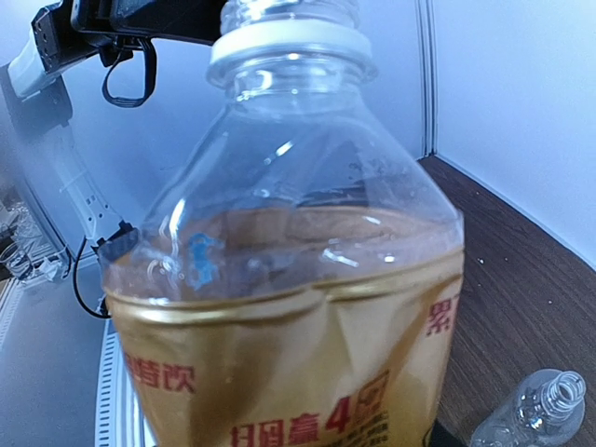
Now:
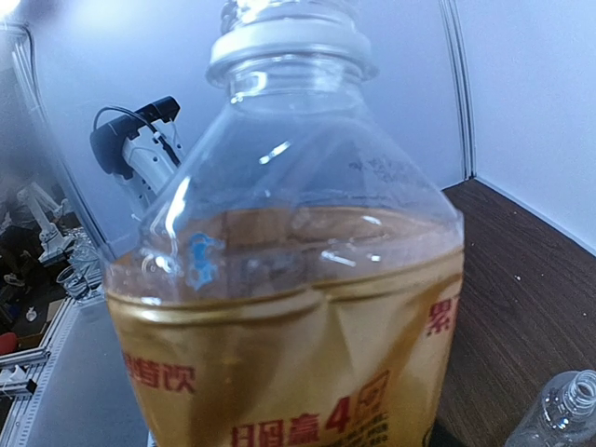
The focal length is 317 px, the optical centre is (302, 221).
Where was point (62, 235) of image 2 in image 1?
[7, 210]
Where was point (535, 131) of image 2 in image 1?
[503, 112]
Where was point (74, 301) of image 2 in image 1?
[17, 281]
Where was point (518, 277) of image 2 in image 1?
[481, 261]
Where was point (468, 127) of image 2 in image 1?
[432, 103]
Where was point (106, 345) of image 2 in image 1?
[49, 329]
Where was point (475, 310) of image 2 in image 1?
hidden
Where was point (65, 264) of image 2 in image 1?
[9, 242]
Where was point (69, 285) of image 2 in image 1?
[12, 264]
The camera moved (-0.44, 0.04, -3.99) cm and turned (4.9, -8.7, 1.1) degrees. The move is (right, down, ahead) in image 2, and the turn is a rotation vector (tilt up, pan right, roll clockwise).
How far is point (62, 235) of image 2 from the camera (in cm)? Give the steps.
Same point in image 1: (7, 210)
Lens distortion: too large to triangulate
Estimated depth ≈ 110.0 cm
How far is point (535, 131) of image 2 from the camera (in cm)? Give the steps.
Same point in image 1: (503, 112)
Lens distortion: too large to triangulate
Estimated depth ≈ 52.4 cm
